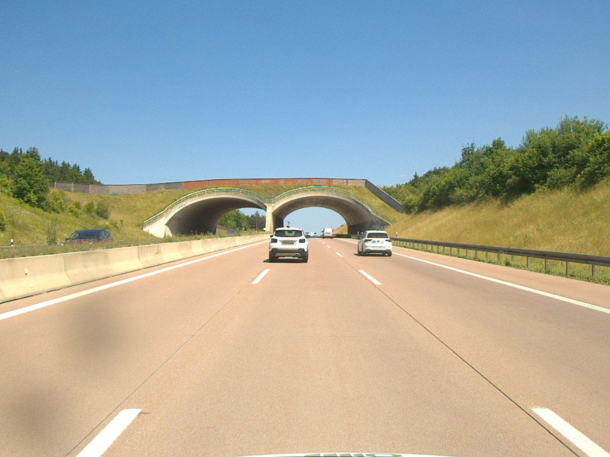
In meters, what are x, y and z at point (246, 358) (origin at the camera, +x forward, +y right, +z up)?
(7.27, -0.69, -1.45)

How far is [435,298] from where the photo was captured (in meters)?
13.5

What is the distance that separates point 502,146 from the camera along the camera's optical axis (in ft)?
243

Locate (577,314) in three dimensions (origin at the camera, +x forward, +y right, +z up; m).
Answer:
(11.00, 4.92, -1.48)

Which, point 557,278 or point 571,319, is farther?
point 557,278

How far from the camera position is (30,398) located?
5.48 m

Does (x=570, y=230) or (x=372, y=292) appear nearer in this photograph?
(x=372, y=292)

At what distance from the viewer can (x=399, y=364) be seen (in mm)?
6881

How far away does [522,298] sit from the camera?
13520 millimetres

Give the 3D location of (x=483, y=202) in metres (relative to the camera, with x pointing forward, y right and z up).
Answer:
(62.99, 18.38, 2.53)

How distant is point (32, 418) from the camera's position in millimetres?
4990

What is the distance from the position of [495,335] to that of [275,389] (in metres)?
4.29

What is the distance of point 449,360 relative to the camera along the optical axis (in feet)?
23.2

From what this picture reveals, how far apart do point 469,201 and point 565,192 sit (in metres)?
29.0

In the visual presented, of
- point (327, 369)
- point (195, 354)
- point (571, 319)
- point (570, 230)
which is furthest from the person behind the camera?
point (570, 230)

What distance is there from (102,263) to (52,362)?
12.5 metres

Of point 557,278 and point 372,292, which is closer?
point 372,292

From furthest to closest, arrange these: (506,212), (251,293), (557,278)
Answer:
(506,212) > (557,278) > (251,293)

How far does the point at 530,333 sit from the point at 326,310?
3738mm

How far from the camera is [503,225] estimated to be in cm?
4710

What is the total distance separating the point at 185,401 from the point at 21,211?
8250cm

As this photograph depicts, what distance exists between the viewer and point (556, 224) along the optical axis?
3648 cm

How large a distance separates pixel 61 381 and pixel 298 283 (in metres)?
10.9
